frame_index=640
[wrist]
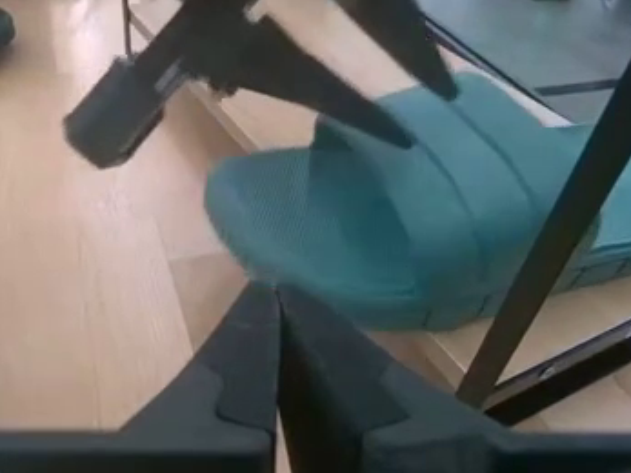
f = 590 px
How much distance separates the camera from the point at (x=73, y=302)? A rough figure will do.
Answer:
approximately 11 inches
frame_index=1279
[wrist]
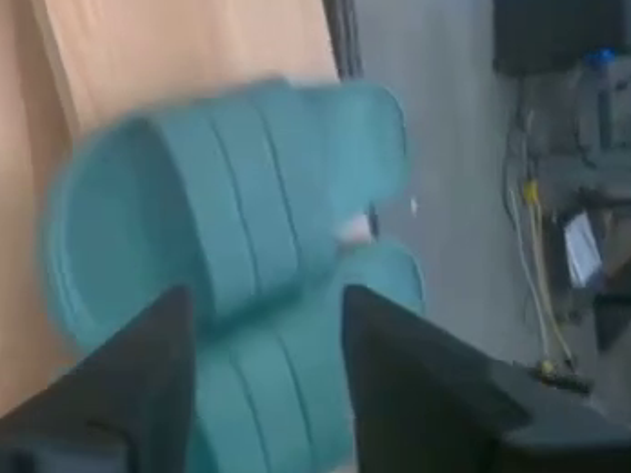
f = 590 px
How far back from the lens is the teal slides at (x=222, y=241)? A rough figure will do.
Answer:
approximately 10 inches
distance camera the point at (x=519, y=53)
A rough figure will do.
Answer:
approximately 98 inches
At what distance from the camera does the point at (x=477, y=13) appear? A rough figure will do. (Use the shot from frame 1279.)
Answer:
approximately 93 inches
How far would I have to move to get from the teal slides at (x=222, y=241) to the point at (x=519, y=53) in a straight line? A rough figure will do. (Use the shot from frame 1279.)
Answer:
approximately 99 inches
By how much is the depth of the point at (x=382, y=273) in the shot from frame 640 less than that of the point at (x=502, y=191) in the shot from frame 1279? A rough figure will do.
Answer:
91 inches
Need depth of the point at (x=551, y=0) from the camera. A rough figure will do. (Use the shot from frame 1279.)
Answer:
approximately 94 inches
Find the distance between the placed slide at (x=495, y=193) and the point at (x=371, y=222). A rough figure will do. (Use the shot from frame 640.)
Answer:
approximately 2 inches
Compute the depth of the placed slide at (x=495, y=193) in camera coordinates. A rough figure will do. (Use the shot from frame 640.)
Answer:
approximately 9 inches
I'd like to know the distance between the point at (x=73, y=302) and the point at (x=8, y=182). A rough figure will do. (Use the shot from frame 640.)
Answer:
approximately 5 inches
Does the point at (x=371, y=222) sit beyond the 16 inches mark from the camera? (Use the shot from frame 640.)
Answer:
no
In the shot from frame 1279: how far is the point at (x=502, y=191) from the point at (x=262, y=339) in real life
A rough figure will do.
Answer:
approximately 95 inches
